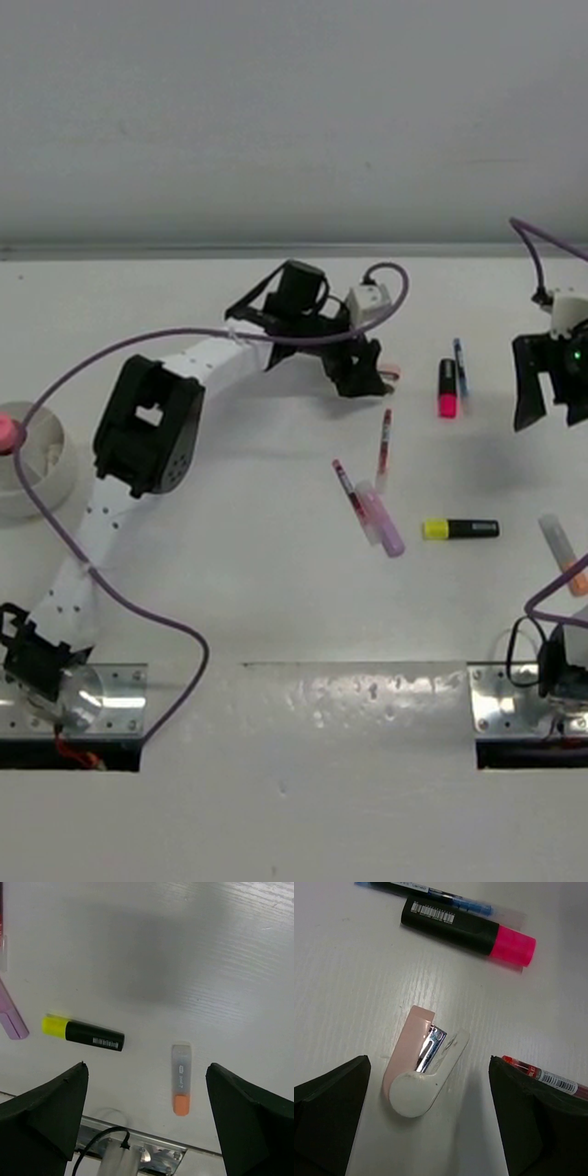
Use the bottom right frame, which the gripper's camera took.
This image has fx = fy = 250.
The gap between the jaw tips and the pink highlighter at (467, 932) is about 104 millimetres.
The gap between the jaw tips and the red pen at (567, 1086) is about 106 millimetres.
